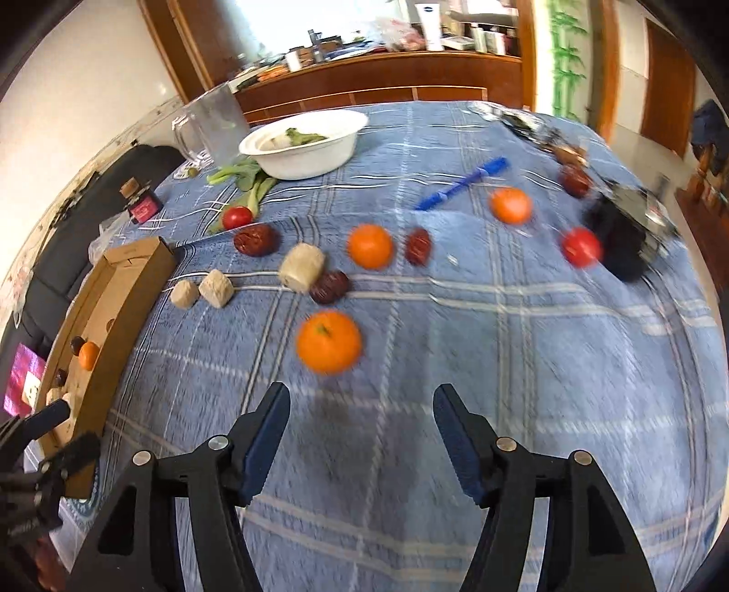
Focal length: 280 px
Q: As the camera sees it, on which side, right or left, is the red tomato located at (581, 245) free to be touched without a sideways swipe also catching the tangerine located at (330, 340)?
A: right
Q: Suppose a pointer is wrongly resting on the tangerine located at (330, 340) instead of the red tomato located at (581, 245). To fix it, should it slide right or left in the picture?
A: right
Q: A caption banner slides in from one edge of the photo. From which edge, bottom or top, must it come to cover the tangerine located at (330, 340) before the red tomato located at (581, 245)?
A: bottom
